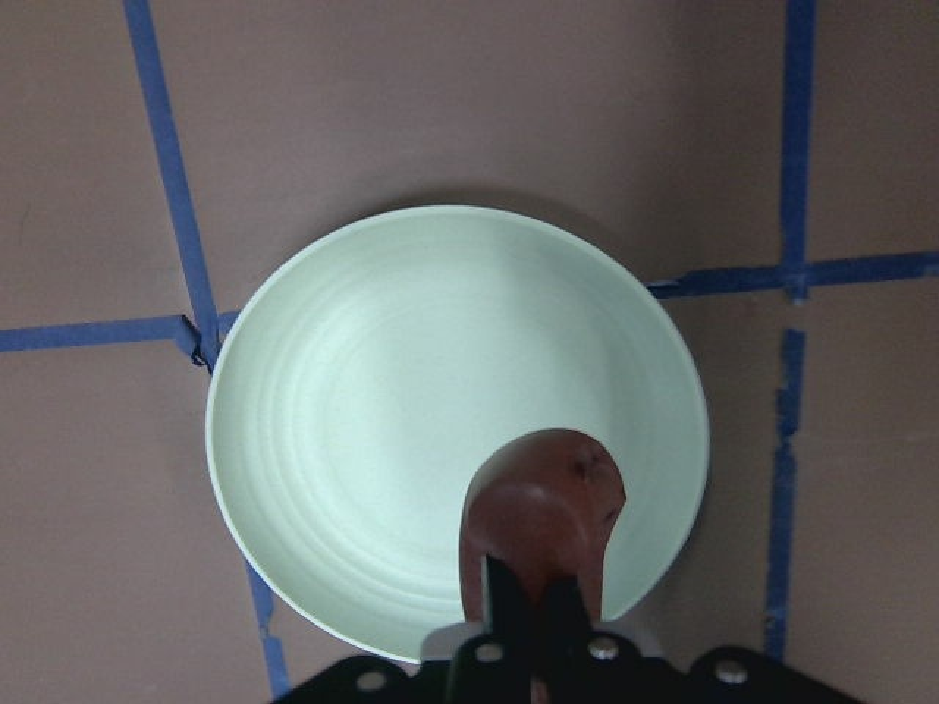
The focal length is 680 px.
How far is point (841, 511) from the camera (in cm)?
29.8
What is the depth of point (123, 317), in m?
0.303
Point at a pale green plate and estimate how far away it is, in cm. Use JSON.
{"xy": [426, 336], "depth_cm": 28.8}
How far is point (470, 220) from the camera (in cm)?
24.9
